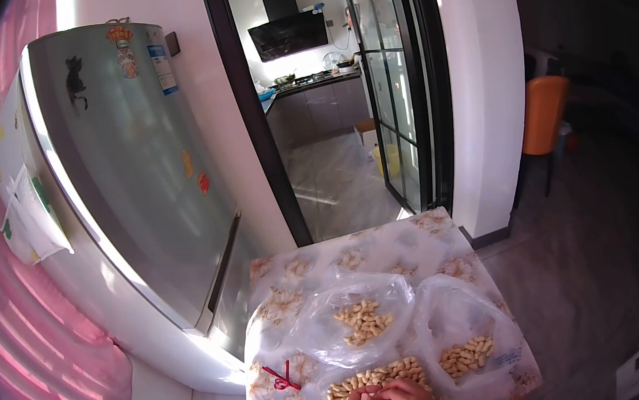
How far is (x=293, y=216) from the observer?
42.01 inches

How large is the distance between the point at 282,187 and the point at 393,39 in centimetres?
108.9

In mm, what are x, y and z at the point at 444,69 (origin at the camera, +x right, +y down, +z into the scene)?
(464, -504, 777)

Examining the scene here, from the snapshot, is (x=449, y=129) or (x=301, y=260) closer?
(x=301, y=260)

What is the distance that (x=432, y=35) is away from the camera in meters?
0.718

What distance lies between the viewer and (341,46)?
274.6cm

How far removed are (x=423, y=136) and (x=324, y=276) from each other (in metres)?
0.741

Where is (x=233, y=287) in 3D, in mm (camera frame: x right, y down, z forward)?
(-249, 246, 660)

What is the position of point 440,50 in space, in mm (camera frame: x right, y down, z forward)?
(443, -569, 743)

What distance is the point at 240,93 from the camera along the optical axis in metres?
0.792

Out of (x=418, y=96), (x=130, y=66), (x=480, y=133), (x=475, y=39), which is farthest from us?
(x=418, y=96)

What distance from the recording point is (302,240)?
1130 millimetres

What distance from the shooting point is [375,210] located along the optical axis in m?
1.795

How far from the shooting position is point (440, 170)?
1.047m

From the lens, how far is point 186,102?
2.445 ft

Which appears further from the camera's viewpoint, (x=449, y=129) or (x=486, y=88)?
(x=449, y=129)

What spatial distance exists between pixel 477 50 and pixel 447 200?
710mm

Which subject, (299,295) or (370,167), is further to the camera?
(370,167)

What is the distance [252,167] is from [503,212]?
1.210m

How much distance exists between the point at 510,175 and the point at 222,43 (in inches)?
51.73

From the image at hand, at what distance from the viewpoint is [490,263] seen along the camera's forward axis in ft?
3.579

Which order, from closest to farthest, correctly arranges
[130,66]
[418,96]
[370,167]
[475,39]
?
[130,66], [475,39], [418,96], [370,167]

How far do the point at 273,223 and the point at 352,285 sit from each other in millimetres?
599
